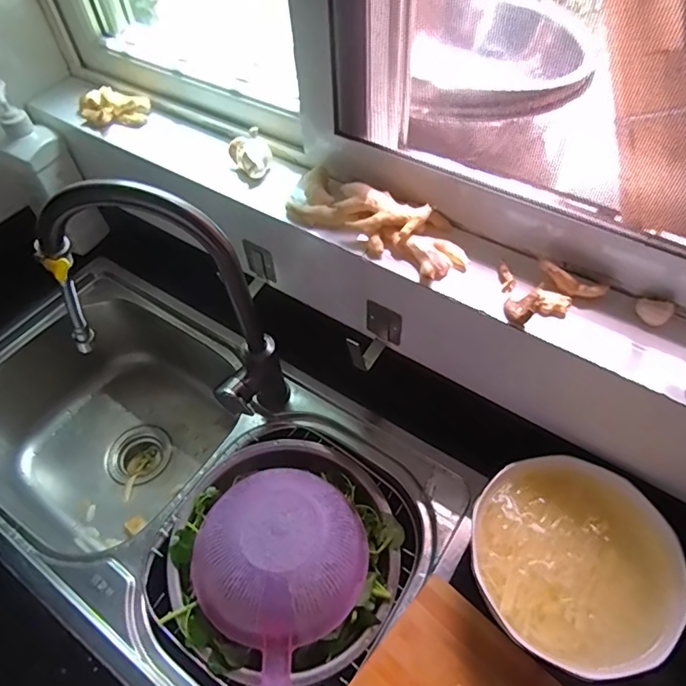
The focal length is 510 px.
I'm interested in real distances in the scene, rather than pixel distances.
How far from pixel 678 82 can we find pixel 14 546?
2.887 feet

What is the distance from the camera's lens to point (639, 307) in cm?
50.3

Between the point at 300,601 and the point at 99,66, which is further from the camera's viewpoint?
the point at 99,66

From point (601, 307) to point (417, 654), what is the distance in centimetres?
40.3

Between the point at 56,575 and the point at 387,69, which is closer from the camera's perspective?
the point at 387,69

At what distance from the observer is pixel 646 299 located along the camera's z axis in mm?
505

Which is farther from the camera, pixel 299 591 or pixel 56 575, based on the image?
pixel 56 575

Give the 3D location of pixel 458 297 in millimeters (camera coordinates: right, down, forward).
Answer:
(123, -48, 543)

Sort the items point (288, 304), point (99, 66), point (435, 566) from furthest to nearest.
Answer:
point (99, 66) > point (288, 304) > point (435, 566)

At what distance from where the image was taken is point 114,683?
54.1 centimetres

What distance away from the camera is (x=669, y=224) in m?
0.51

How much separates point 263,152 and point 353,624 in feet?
1.94

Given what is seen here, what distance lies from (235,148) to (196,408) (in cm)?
48.0

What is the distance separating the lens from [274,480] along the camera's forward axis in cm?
60.6

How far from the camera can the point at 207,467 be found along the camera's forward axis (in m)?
0.68

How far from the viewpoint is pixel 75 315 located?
0.62m

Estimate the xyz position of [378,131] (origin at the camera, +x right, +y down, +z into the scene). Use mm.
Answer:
(41, -246, 592)

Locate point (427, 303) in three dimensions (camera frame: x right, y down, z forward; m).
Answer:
(0.117, -0.055, 0.708)

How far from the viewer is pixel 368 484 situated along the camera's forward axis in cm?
70.0

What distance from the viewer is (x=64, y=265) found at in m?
0.52

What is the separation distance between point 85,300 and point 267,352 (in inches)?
18.12

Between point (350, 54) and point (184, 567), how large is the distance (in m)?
0.62

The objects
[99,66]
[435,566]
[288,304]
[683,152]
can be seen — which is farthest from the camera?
[99,66]
